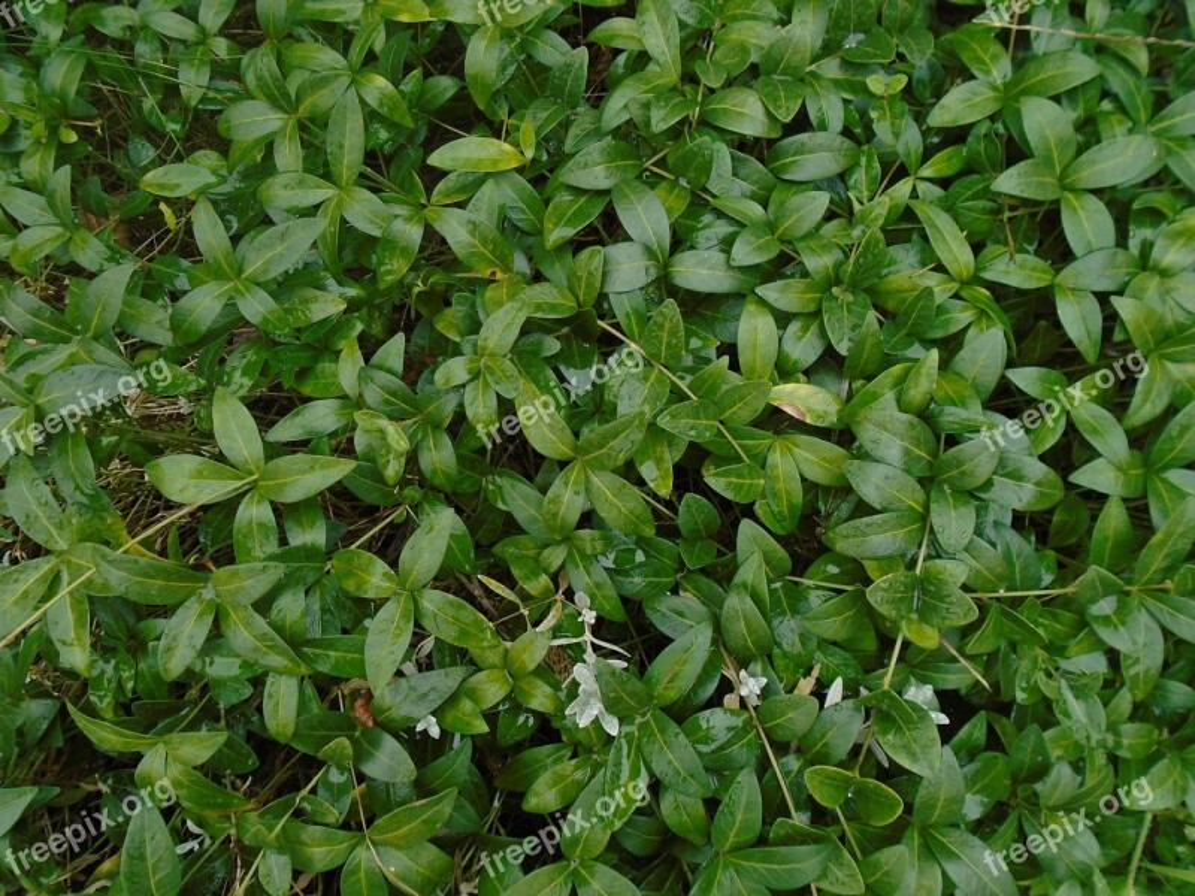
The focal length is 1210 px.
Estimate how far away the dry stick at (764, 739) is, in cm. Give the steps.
Edges: (722, 648), (790, 818)
Actual size ~ 7.1 cm
Apparent size = sqrt((790 - 722)**2 + (818 - 648)**2) = 183 px
Depth = focal length * actual size / apparent size = 1210 * 7.1 / 183 = 46.9 cm
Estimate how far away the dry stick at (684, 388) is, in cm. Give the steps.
Edges: (599, 320), (749, 460)
Actual size ~ 8.5 cm
Apparent size = sqrt((749 - 599)**2 + (460 - 320)**2) = 205 px
Depth = focal length * actual size / apparent size = 1210 * 8.5 / 205 = 50.2 cm
